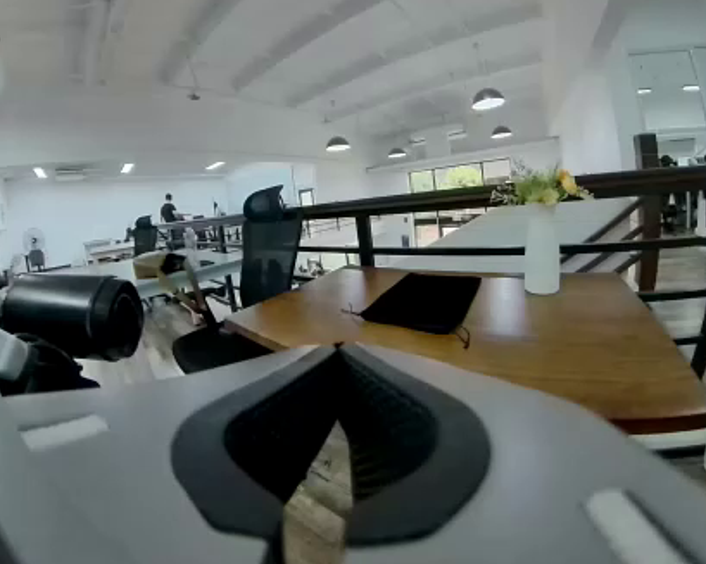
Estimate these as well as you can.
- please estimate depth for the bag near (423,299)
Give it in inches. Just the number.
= 32
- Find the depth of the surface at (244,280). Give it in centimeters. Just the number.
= 160
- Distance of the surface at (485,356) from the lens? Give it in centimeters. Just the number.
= 53
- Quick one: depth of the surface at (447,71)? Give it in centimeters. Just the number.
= 389
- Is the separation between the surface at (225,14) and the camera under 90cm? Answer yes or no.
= no
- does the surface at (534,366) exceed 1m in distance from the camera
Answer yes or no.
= no
